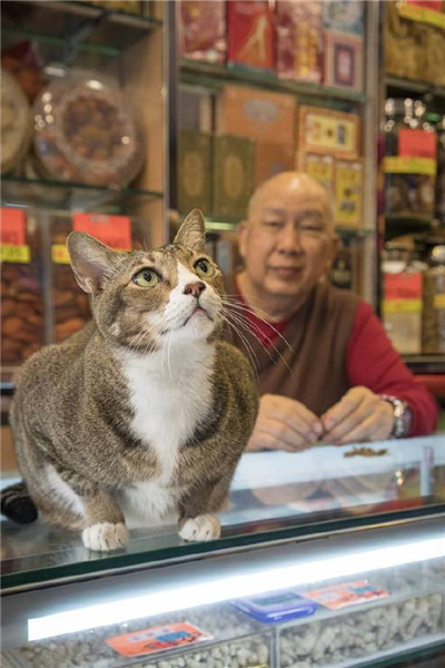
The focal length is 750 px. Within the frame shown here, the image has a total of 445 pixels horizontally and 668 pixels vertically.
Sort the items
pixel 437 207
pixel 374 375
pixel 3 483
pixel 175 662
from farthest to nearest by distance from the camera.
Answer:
pixel 437 207
pixel 374 375
pixel 3 483
pixel 175 662

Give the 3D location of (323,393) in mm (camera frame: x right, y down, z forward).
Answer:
(232, 137, 1737)

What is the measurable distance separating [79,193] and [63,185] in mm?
97

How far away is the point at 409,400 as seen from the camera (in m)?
1.60

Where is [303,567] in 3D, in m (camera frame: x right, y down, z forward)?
(0.08, 0.22, 0.71)

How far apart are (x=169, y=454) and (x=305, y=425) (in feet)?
1.69

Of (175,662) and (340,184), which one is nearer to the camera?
(175,662)

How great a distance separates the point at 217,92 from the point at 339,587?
200 cm

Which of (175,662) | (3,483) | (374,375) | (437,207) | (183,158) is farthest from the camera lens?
(437,207)

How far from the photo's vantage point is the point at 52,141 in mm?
2057

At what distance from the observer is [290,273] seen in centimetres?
180

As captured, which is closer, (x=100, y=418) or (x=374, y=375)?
(x=100, y=418)

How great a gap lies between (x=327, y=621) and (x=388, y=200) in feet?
7.20

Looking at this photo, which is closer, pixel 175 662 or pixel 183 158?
pixel 175 662

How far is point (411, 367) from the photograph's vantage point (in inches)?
104

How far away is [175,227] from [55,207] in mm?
363

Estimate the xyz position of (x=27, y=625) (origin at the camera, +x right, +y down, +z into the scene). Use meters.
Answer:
(-0.15, 0.22, 0.57)

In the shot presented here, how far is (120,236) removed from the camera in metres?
1.70

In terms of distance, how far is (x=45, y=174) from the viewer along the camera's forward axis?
2082 millimetres

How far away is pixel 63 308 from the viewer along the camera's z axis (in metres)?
2.03

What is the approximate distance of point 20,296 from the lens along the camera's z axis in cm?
200

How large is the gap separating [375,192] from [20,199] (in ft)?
4.00

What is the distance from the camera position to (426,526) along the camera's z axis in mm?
792
